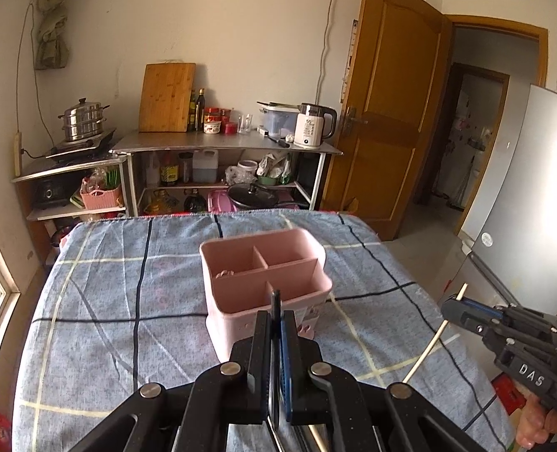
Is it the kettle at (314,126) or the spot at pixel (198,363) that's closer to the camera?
spot at pixel (198,363)

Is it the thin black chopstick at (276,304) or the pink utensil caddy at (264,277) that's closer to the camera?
thin black chopstick

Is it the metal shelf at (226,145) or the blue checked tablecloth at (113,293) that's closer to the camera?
blue checked tablecloth

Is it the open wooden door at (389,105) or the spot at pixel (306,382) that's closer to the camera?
spot at pixel (306,382)

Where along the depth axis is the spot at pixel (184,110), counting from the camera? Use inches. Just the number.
53.1

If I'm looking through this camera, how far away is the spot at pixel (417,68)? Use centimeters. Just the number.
126.8

